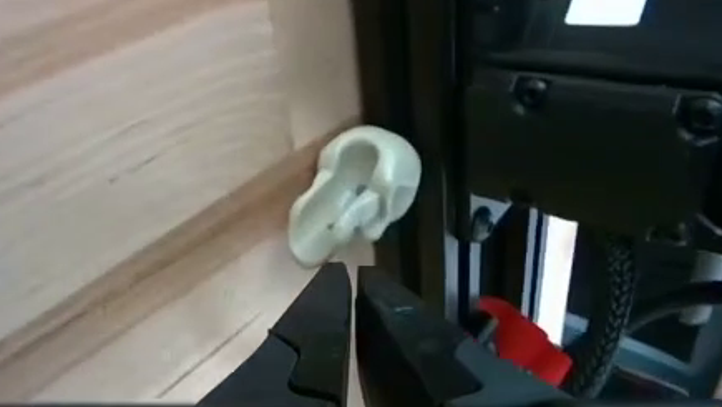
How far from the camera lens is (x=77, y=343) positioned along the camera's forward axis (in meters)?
0.072

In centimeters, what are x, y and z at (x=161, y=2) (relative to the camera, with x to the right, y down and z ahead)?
(-2.7, -2.8, 7.1)

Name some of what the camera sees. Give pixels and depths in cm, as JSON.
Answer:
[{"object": "pale tan trinket", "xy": [354, 198], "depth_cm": 10.5}, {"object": "black frame rail", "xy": [405, 105], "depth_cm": 11.3}]

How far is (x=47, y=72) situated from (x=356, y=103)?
6.5 cm

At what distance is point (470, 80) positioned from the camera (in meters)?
0.104

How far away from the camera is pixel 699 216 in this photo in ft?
0.306

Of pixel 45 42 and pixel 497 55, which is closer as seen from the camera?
pixel 45 42

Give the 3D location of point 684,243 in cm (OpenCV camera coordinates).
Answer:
(5.4, 0.7, 9.5)

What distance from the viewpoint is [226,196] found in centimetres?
9.0

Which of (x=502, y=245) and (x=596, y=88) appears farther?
(x=502, y=245)

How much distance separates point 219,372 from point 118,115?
53 mm

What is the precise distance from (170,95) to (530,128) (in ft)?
0.206

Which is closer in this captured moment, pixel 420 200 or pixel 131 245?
pixel 131 245

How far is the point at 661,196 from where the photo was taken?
0.093m

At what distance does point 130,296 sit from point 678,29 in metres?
0.096

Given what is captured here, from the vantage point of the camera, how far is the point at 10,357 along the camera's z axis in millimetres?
65

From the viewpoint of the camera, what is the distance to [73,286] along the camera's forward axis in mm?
70

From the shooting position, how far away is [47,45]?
6.0 cm
